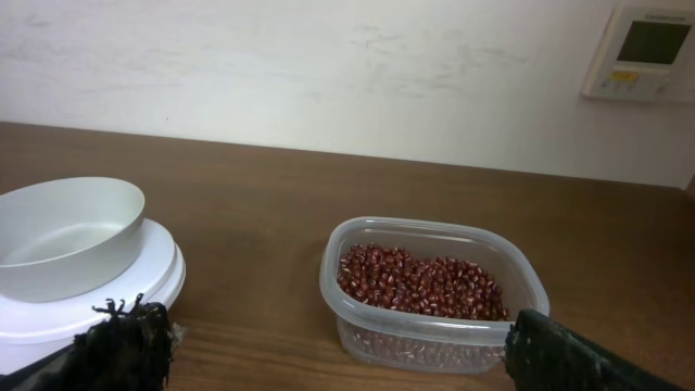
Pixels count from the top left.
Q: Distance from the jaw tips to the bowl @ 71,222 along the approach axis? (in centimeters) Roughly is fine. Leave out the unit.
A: 20
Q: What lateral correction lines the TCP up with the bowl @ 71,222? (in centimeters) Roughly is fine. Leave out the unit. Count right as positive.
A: -25
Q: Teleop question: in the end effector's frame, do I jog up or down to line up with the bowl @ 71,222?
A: down
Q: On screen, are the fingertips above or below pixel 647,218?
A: below
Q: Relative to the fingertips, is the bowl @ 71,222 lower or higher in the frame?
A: higher
